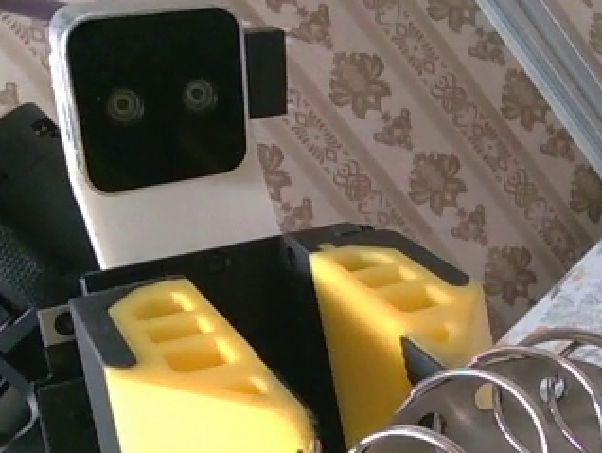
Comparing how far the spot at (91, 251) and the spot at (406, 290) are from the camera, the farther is the spot at (91, 251).
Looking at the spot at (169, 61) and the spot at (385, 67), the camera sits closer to the spot at (169, 61).
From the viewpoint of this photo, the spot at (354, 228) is 0.19 meters away.
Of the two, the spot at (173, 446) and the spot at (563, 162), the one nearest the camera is the spot at (173, 446).
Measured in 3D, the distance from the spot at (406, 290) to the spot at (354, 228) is 0.04 meters.
